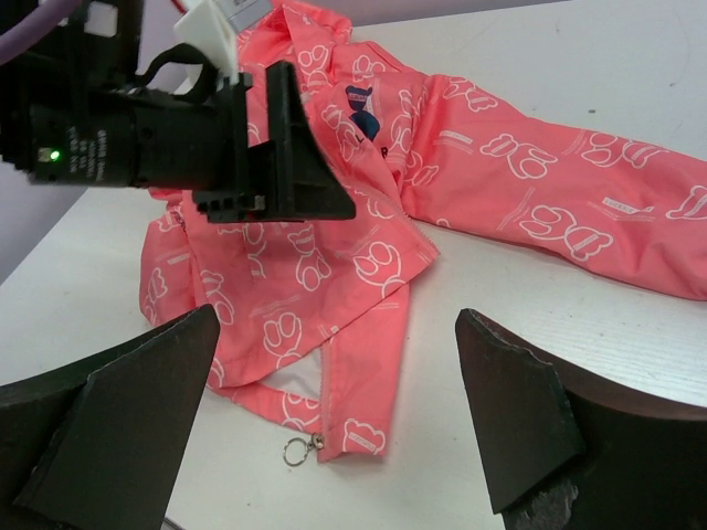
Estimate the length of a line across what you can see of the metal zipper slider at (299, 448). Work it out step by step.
Real span ≈ 3.4 cm
Edges: (285, 460), (319, 434)
Span in pixels = √((319 − 285)² + (460 − 434)²) = 43 px
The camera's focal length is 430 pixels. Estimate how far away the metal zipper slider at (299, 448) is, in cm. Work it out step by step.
Distance from the camera = focal length × real span / span in pixels = 430 × 3.4 / 43 = 34.0 cm
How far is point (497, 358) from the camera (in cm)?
11.3
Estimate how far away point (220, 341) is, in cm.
37.2
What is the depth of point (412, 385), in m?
0.33
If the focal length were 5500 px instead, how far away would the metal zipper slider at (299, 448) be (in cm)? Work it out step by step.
Distance from the camera = focal length × real span / span in pixels = 5500 × 3.4 / 43 = 434.9 cm
